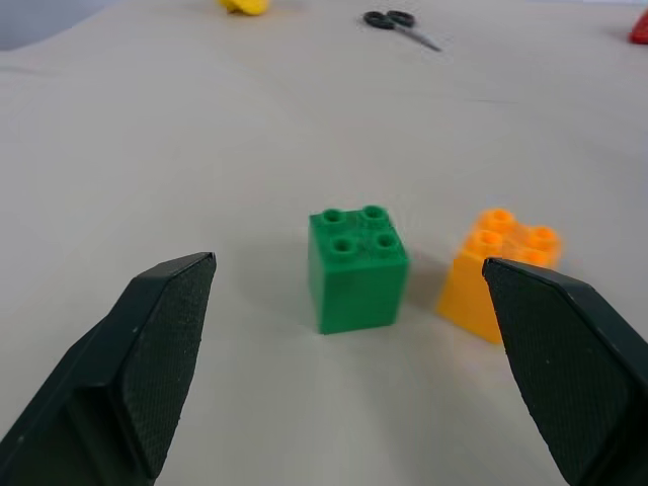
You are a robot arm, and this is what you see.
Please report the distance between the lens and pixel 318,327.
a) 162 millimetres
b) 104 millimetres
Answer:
a) 162 millimetres
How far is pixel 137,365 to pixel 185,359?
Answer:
21 millimetres
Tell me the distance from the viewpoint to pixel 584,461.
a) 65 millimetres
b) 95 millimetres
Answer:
a) 65 millimetres
